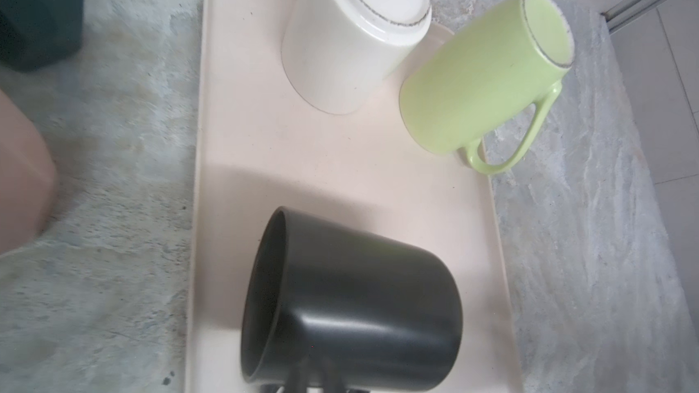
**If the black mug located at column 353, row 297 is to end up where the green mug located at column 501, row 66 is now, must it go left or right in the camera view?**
right

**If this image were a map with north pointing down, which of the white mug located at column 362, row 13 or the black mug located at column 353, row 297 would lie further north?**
the black mug

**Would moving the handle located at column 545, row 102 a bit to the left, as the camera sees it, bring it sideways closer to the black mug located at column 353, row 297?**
yes

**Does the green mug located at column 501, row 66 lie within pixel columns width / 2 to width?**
yes

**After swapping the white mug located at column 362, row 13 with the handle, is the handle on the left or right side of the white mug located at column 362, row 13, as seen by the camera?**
left

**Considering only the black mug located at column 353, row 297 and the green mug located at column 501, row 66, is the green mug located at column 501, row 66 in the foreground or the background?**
the background

